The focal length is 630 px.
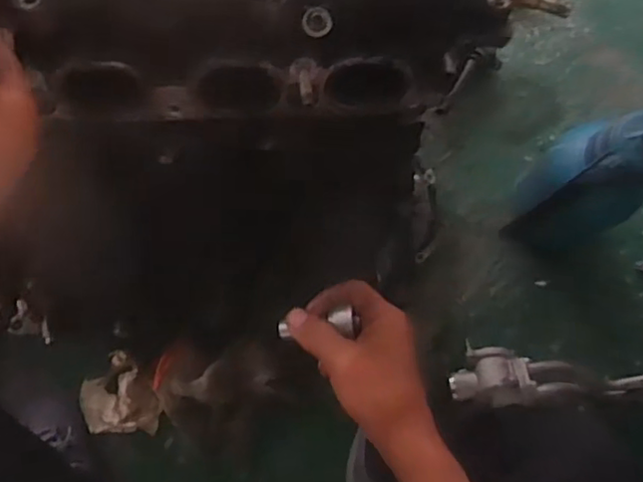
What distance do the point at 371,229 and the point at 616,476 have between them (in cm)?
61.5

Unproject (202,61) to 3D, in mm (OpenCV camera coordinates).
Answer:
(-76, -114, 420)

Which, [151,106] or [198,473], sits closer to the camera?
[151,106]

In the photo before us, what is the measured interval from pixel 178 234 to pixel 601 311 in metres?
0.647

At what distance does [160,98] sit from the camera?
0.435 meters

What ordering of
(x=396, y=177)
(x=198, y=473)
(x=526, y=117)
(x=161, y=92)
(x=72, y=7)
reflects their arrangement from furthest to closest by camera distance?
(x=526, y=117) > (x=198, y=473) > (x=396, y=177) > (x=161, y=92) > (x=72, y=7)

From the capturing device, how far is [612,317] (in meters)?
0.960

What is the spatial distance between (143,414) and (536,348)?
590mm

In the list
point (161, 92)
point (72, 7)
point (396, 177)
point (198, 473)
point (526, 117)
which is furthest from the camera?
point (526, 117)

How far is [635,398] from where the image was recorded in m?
0.925

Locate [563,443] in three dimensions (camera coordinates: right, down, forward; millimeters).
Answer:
(366, 307, 934)

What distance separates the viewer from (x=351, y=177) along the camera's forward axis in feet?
2.012

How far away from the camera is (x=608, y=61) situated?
99.7 cm

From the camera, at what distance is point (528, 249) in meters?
0.903

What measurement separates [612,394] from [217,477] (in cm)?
59.3

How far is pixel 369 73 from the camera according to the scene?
44.5 cm

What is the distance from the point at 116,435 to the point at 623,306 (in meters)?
0.769

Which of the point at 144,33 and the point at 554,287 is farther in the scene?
the point at 554,287

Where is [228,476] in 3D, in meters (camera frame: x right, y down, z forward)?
(-0.129, 0.329, 0.862)

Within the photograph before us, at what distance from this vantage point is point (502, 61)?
3.384 ft

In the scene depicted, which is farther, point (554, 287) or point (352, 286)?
point (554, 287)

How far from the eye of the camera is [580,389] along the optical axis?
0.922 m

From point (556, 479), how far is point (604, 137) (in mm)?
528
